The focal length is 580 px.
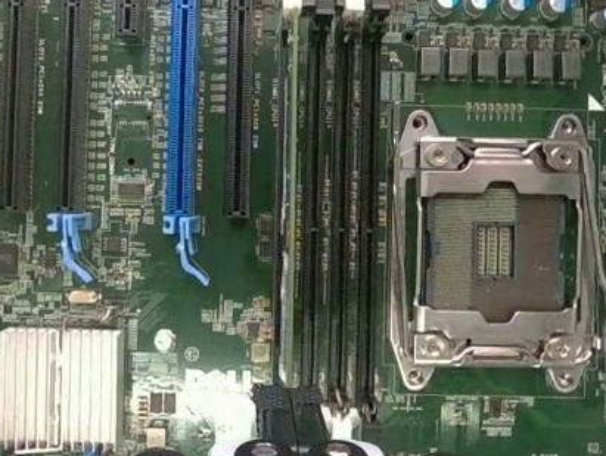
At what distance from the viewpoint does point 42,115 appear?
210 mm

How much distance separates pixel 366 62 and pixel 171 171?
0.083 metres

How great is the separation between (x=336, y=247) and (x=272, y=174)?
0.036 meters

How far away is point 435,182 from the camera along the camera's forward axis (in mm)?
214

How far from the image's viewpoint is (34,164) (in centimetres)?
21.1

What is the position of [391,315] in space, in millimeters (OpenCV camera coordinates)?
(33, 32, 222)

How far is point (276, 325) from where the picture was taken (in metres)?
0.219

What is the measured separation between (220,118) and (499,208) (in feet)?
0.358

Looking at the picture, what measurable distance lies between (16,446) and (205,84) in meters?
0.149

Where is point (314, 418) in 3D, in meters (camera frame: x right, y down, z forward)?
(0.002, 0.040, 0.127)

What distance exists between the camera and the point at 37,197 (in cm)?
21.1

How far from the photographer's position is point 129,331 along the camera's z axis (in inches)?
8.50

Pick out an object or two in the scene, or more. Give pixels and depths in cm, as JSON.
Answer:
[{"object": "ram", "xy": [291, 198], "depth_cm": 21.6}, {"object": "socket", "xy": [496, 247], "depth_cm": 22.3}, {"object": "silver heat sink", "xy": [59, 384], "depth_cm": 20.7}]

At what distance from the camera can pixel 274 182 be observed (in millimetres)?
218

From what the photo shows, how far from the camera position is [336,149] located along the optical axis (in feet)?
0.713
